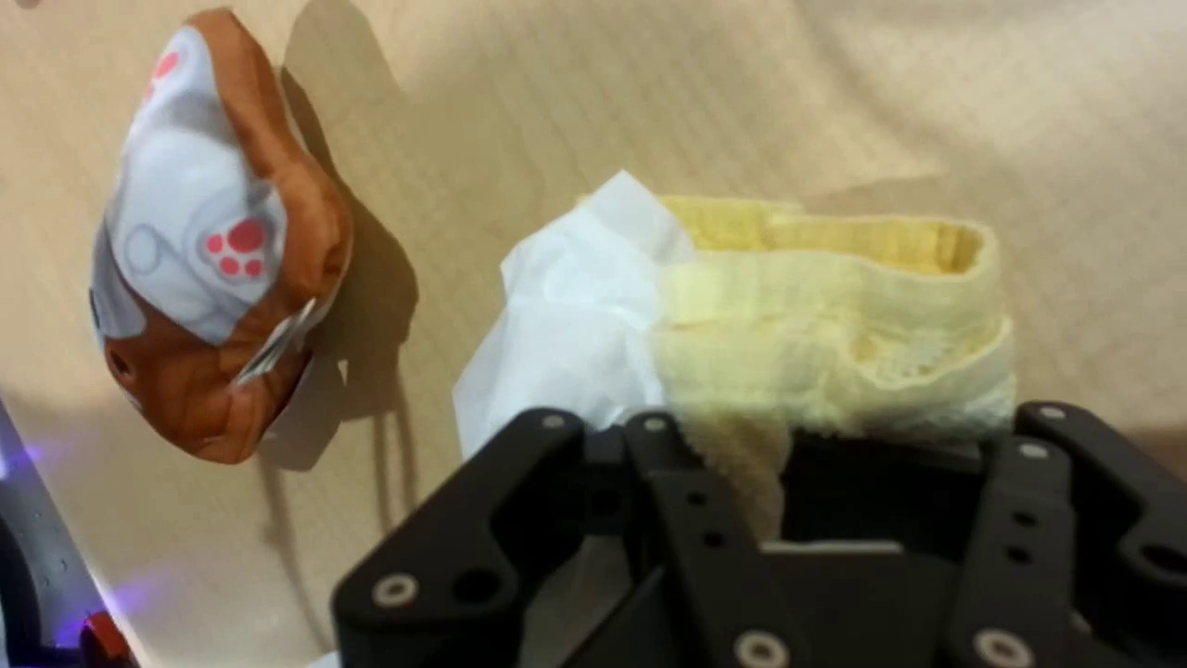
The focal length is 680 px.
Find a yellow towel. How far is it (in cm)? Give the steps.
Position in the image: (835, 332)
Opposite edges: (657, 364), (1014, 384)
Apparent size = sqrt((1014 - 657)^2 + (384 - 364)^2) = 358 px
Actual size ≈ 6.2 cm
Depth = focal length * actual size / apparent size = 680 * 6.2 / 358 = 11.8 cm
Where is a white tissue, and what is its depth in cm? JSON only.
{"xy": [562, 358], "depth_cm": 14.6}
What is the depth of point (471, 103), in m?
0.203
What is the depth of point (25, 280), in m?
0.368
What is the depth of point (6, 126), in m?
0.348
